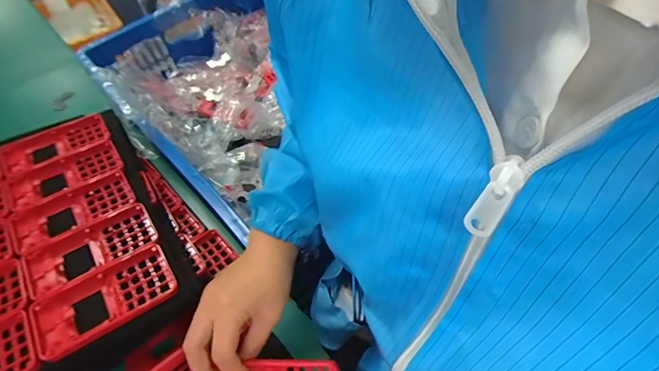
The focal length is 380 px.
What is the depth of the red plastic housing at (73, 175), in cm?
46.7
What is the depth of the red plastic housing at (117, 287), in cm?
36.9
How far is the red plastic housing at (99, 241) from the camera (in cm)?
40.3
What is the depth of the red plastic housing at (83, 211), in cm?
43.3
